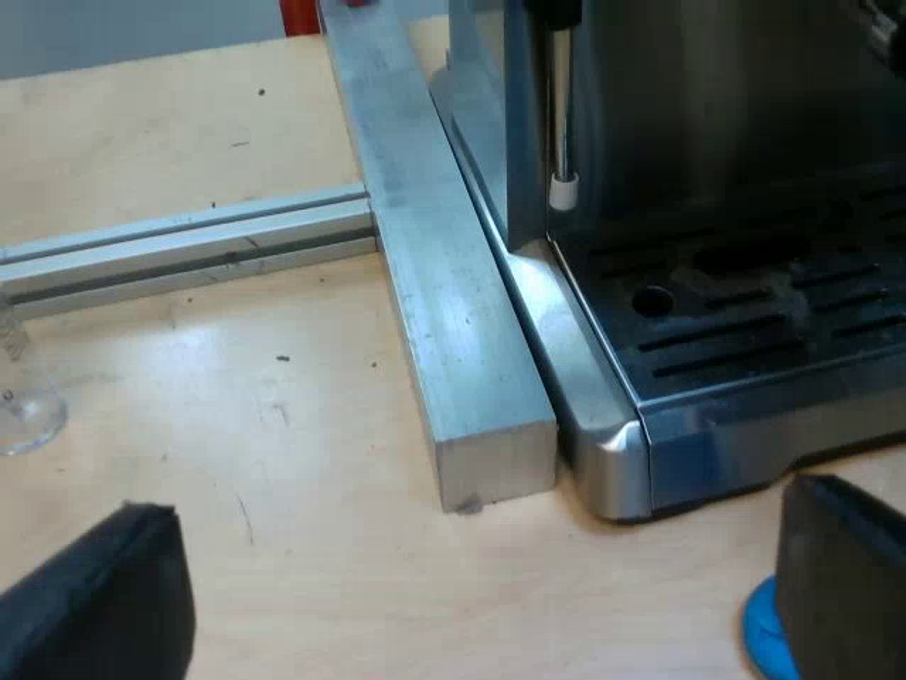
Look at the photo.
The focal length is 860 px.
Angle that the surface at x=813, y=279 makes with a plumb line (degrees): 89
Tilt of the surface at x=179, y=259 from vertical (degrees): 3
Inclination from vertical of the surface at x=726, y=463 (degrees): 10
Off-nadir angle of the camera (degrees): 44
